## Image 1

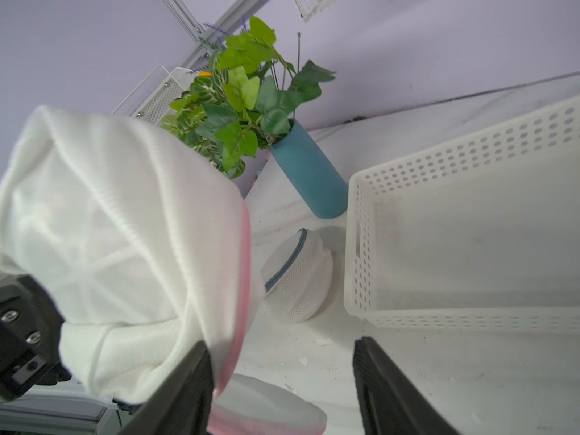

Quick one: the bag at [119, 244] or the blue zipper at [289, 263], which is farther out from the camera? The blue zipper.
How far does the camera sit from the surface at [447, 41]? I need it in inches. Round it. 18 inches.
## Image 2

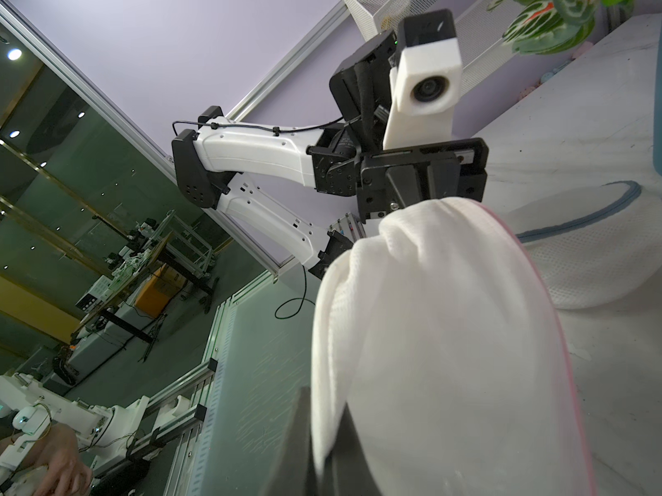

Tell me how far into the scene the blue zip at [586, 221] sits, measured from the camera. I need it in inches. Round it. 12 inches.
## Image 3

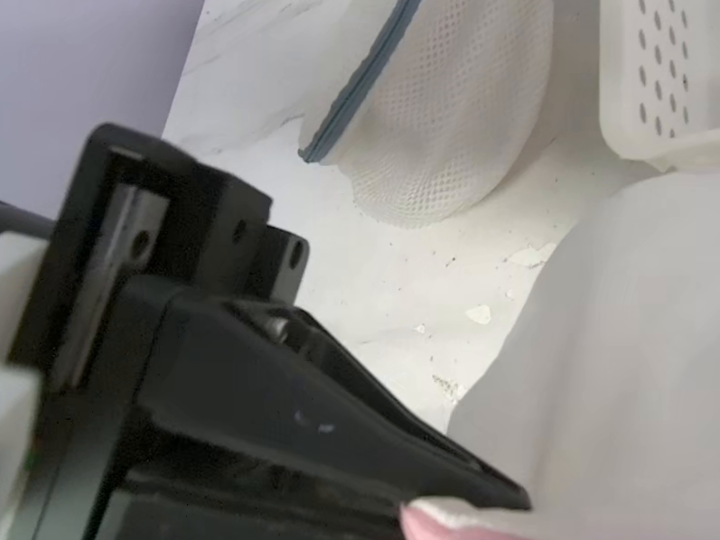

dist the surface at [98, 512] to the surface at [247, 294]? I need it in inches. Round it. 2 inches.
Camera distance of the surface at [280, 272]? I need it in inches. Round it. 6 inches.
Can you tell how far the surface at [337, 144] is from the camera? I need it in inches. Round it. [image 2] 13 inches.
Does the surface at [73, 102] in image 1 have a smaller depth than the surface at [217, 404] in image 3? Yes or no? No.
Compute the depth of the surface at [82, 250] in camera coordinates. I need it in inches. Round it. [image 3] 5 inches.
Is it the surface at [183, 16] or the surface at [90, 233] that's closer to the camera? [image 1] The surface at [90, 233].
